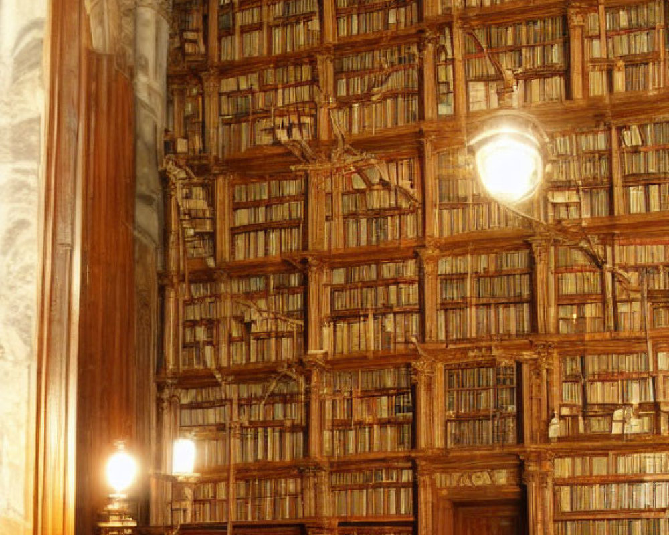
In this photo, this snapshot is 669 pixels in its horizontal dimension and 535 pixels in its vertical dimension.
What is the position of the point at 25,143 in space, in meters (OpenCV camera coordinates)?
(-2.07, -0.83, 10.11)

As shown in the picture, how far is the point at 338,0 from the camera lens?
14.1 m

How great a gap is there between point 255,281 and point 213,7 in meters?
2.74

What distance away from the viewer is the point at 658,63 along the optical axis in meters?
12.9

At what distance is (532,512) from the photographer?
12453 mm

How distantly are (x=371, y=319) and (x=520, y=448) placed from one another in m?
1.80

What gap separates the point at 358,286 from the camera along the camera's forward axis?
13.6m

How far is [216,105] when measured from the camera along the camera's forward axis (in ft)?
47.0

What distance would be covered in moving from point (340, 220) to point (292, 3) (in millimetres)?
2184

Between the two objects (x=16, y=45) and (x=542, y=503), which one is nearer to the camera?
(x=16, y=45)

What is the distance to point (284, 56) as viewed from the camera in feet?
46.3

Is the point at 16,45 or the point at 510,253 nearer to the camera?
the point at 16,45

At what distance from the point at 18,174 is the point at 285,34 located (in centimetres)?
473

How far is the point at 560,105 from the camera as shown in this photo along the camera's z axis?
13016 mm

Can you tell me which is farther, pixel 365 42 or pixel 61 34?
pixel 365 42

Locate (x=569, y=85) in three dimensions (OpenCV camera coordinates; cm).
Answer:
(203, -157, 1309)

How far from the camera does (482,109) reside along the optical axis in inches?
525

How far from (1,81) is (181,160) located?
163 inches

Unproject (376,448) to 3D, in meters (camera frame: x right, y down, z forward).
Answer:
(0.37, 1.58, 13.21)

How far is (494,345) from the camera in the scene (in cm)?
1282

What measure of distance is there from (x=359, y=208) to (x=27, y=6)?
13.9ft
